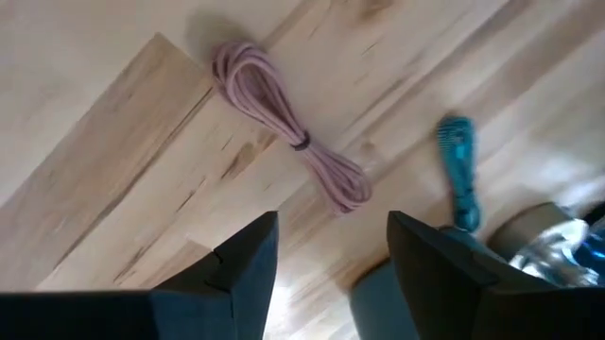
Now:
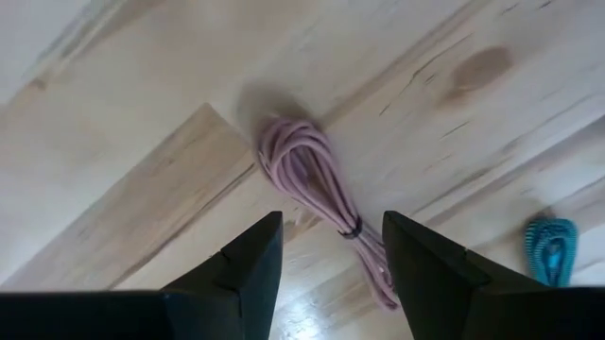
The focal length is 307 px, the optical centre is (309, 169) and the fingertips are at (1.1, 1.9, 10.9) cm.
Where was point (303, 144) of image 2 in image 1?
[251, 63]
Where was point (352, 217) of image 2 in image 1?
[300, 129]
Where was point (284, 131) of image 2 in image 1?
[232, 53]
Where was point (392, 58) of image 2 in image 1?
out of view
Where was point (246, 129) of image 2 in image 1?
[198, 55]
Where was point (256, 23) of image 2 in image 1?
out of view
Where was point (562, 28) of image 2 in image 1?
out of view
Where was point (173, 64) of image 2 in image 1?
out of view
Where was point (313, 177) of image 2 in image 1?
[264, 96]
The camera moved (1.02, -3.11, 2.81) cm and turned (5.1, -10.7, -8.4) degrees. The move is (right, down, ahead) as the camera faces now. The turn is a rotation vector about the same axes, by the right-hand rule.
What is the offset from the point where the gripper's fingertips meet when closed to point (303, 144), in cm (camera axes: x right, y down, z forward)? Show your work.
In image 1: (251, 63)
Lens distortion: small
Corrected for the turn = (251, 63) rotated by (-5.1, 10.7, 8.4) degrees = (323, 91)
Shift in y = 91 − 144 = -53 px
Pixels from centre = 91 − 169 = -78 px
Depth = (focal length × move down − pixels from centre × move ahead) / shift = (307 × (-3.11) − (-78) × 2.81) / (-53) = (-954.77 − (-219.18)) / (-53) = -735.59 / (-53) = 13.9 cm
Right of the camera = (x − centre x) × depth / focal length = (303 − 309) × 13.9 / 307 = -0.3 cm
Down from the camera = (y − centre y) × depth / focal length = (144 − 169) × 13.9 / 307 = -1.1 cm
From the fingertips = (right, down, depth) − fingertips = (-0.3, -1.1, 13.9) − (1.1, 1.9, 10.9) = (-1.4, -3.0, 3.0) cm
Between the fingers? no
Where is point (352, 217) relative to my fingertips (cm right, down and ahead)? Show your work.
In image 1: (300, 129)
Lens distortion: small
Corrected for the turn = (300, 129) rotated by (-5.1, 10.7, 8.4) degrees = (361, 160)
Shift in y = 160 − 217 = -57 px
Pixels from centre = 160 − 169 = -9 px
Depth = (focal length × move down − pixels from centre × move ahead) / shift = (307 × (-3.11) − (-9) × 2.81) / (-57) = (-954.77 − (-25.29)) / (-57) = -929.48 / (-57) = 16.3 cm
Right of the camera = (x − centre x) × depth / focal length = (352 − 309) × 16.3 / 307 = 2.3 cm
Down from the camera = (y − centre y) × depth / focal length = (217 − 169) × 16.3 / 307 = 2.5 cm
From the fingertips = (right, down, depth) − fingertips = (2.3, 2.5, 16.3) − (1.1, 1.9, 10.9) = (1.2, 0.6, 5.4) cm
Between the fingers? no
